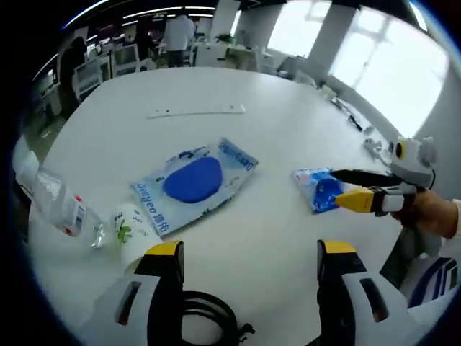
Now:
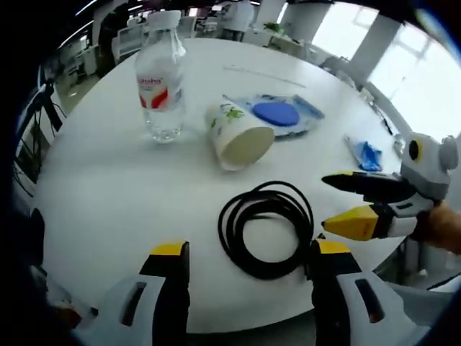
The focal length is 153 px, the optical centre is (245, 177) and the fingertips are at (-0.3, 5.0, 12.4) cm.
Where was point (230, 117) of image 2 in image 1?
[120, 240]
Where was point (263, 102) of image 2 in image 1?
[179, 169]
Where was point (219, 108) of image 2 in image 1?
[114, 221]
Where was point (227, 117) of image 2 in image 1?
[118, 239]
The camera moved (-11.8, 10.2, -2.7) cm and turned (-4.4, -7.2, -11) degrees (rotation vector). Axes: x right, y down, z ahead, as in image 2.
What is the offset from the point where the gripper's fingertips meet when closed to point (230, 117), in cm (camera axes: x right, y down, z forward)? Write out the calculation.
In image 1: (120, 240)
Lens distortion: too large to triangulate
Estimated depth ≈ 16.5 cm
Right of the camera ≈ -1.7 cm
Down from the camera ≈ -6.9 cm
From the fingertips = (right, down, depth) - fingertips = (-1.7, -6.9, 16.5) - (-0.3, 5.0, 12.4) = (-1.4, -11.9, 4.1) cm
Between the fingers? no
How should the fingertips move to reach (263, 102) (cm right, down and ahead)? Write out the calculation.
In image 1: (179, 169)
Lens distortion: too large to triangulate
Estimated depth ≈ 28.8 cm
Right of the camera ≈ 3.8 cm
Down from the camera ≈ -15.5 cm
From the fingertips = (right, down, depth) - fingertips = (3.8, -15.5, 28.8) - (-0.3, 5.0, 12.4) = (4.1, -20.5, 16.4) cm
Between the fingers? no
